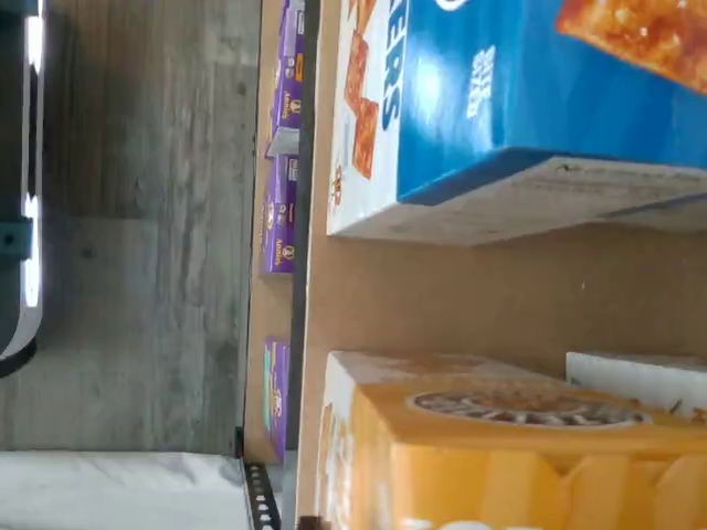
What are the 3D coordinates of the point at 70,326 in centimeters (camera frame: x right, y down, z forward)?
(-43.0, 7.2, 98.6)

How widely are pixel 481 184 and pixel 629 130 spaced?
0.04 m

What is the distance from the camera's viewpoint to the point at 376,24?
23.9 cm

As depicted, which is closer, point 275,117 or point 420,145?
point 420,145

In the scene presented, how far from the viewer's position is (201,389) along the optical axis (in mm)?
1025

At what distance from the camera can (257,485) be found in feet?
2.82

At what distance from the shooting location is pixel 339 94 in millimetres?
312

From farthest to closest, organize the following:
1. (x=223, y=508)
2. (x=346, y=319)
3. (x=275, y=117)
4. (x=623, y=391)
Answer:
(x=223, y=508) → (x=275, y=117) → (x=346, y=319) → (x=623, y=391)

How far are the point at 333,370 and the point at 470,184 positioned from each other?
150 mm

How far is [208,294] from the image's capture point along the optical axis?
3.380ft

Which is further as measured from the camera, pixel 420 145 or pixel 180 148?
pixel 180 148

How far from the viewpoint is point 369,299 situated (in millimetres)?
330

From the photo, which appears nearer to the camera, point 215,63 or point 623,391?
point 623,391

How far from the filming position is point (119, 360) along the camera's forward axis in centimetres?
100.0

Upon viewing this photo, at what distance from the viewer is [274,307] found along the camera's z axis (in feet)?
3.21

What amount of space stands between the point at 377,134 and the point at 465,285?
0.441 feet

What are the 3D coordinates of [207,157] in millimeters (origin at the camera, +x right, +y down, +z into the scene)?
(-241, -185, 1034)

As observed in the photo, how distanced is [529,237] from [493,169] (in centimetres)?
21.6

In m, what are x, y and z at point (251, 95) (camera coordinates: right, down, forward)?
(-0.175, -0.285, 1.050)

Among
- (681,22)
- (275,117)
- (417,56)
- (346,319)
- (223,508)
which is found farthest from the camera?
(223,508)

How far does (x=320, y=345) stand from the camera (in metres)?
0.33

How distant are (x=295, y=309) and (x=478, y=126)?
0.25 meters
